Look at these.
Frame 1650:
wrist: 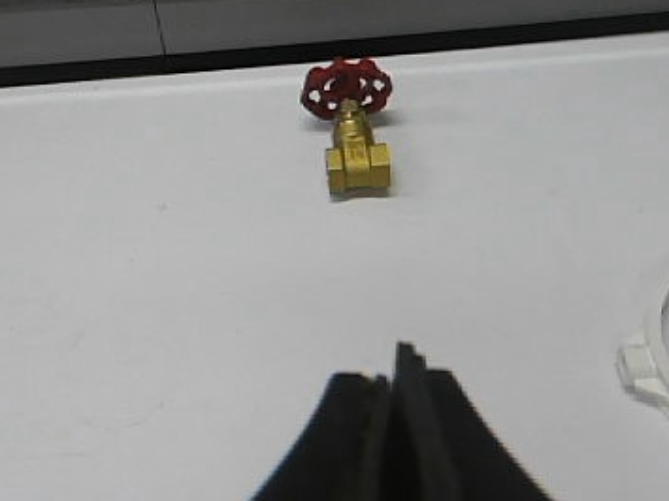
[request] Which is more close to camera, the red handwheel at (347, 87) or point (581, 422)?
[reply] point (581, 422)
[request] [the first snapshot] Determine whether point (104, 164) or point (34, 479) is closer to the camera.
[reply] point (34, 479)
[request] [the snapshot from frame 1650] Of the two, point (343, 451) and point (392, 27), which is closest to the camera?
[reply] point (343, 451)
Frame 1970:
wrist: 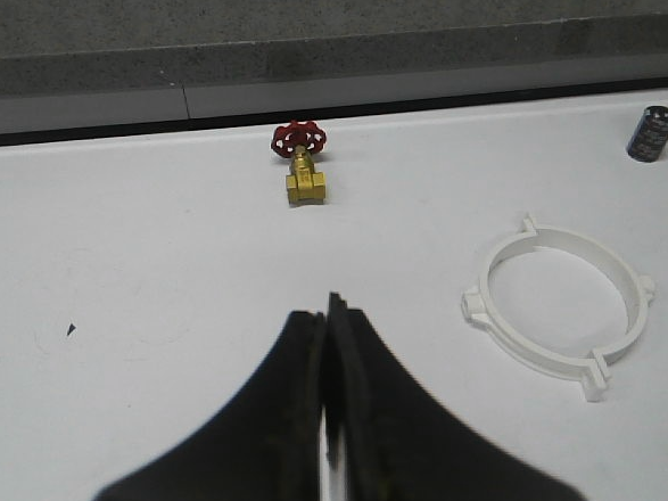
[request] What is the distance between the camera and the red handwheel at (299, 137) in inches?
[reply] 20.3
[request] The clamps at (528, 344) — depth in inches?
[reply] 15.5
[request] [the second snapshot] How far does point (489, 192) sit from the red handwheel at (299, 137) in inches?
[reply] 7.1
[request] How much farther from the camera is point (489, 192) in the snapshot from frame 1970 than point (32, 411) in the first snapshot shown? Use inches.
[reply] 3.4
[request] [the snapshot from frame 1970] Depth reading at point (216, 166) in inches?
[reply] 21.0
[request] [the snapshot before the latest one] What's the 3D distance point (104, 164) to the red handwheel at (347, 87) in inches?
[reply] 5.6
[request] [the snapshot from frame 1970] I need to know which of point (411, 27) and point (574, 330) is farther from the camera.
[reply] point (411, 27)
